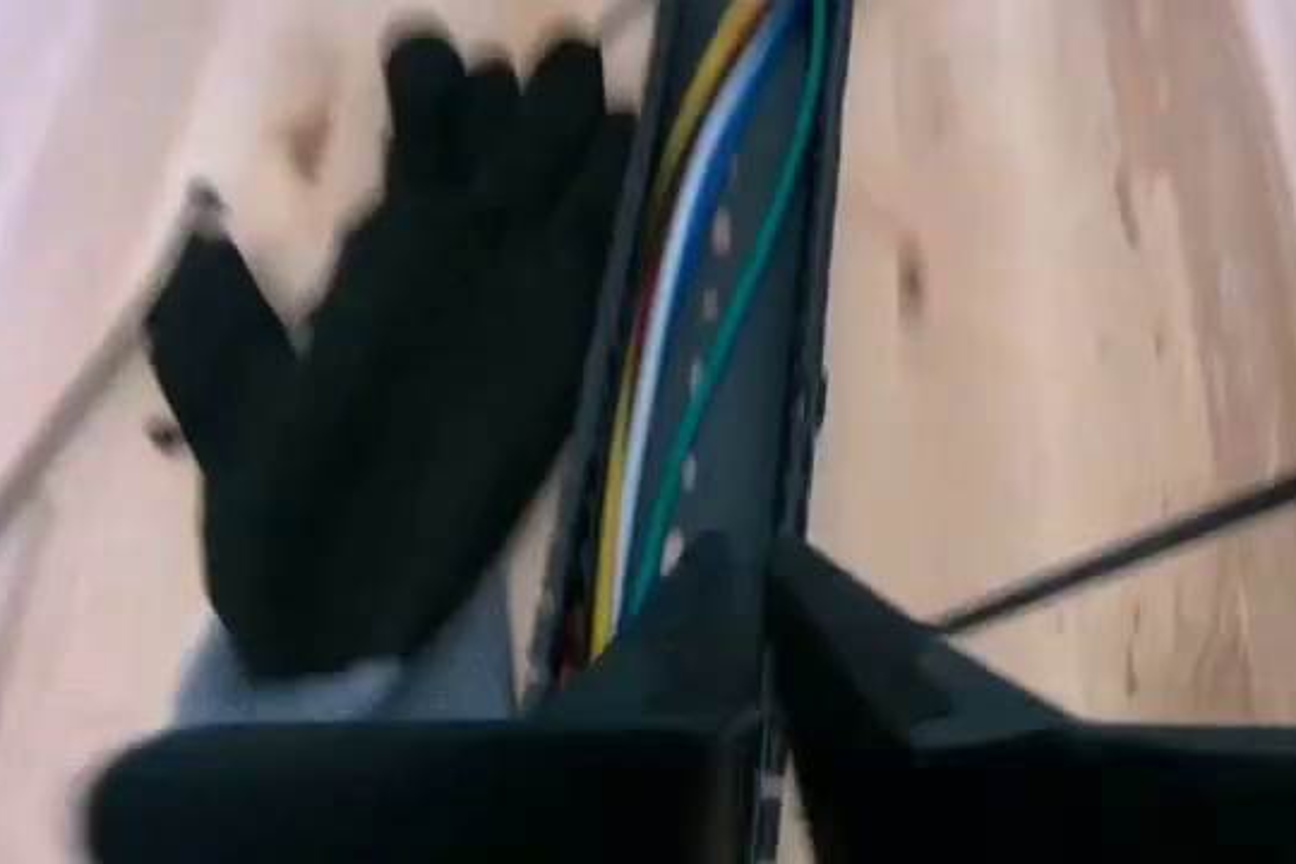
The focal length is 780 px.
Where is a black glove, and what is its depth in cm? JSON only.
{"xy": [373, 445], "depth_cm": 19.3}
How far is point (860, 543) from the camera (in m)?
0.202
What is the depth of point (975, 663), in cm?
6.9
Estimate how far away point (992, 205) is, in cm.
23.8
